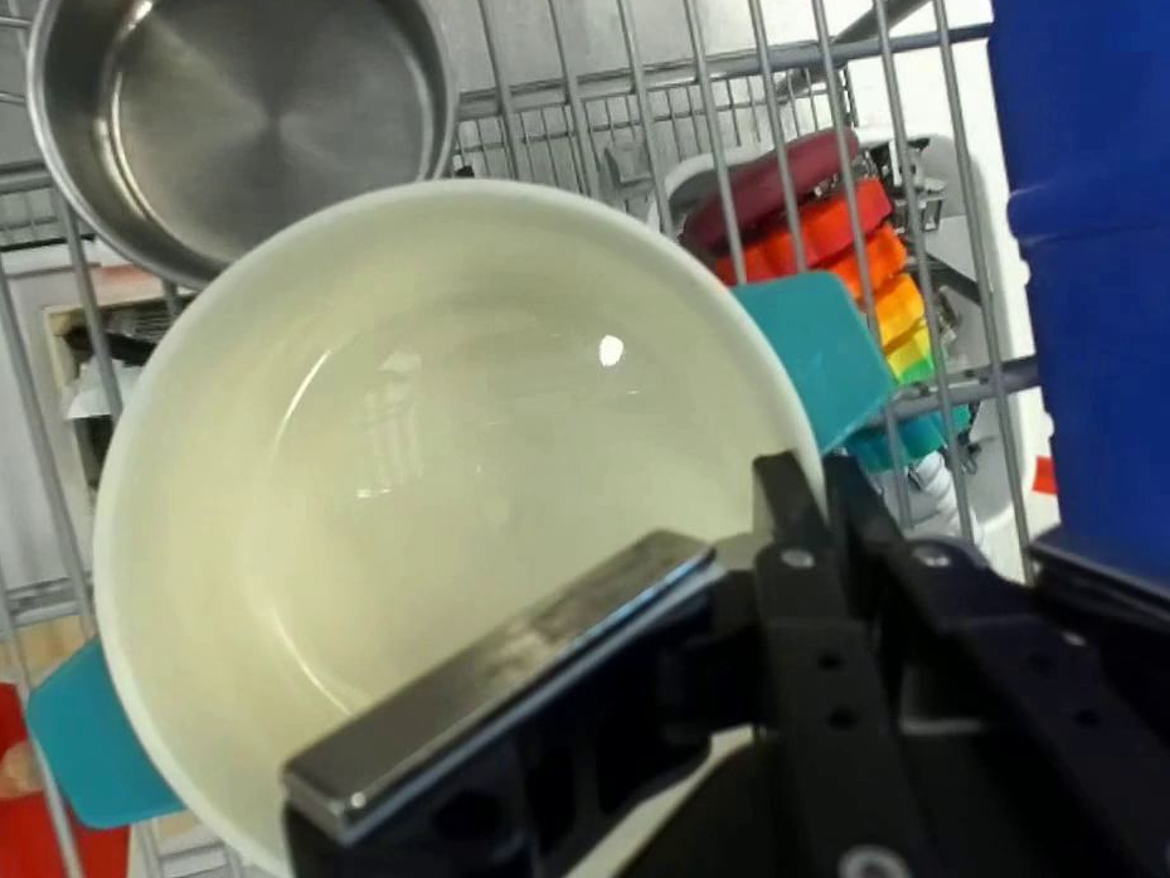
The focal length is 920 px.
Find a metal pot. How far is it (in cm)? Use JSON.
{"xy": [253, 111], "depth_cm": 24.6}
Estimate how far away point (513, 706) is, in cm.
9.6
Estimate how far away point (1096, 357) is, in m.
0.28
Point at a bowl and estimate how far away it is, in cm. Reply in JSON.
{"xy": [442, 475], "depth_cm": 20.3}
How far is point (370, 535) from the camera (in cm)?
20.0
